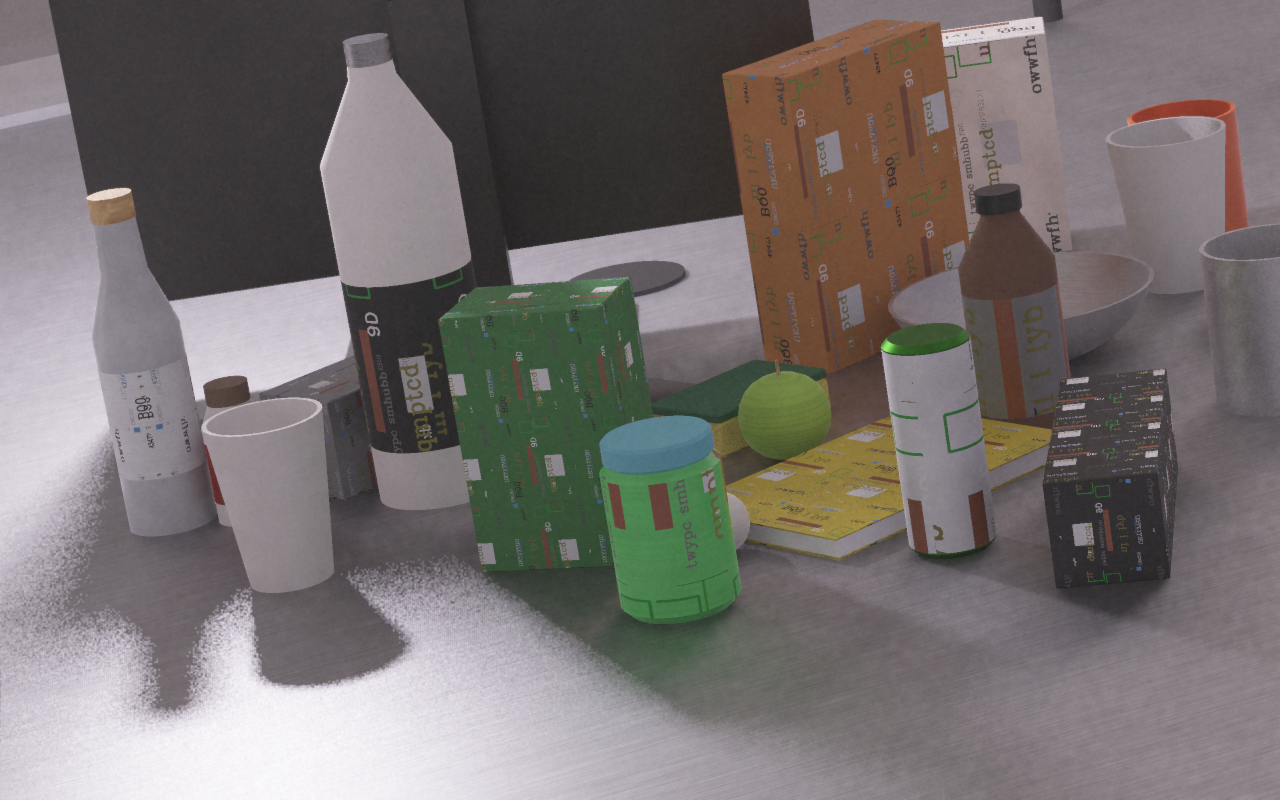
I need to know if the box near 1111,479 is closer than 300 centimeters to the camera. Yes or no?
Yes.

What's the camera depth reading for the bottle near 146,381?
Around 254 centimeters.

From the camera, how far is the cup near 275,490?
Around 239 centimeters.

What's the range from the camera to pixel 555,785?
Around 203 centimeters.

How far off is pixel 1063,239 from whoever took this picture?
Around 291 centimeters.

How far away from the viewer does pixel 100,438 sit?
Around 283 centimeters.

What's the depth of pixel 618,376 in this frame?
Around 234 centimeters.

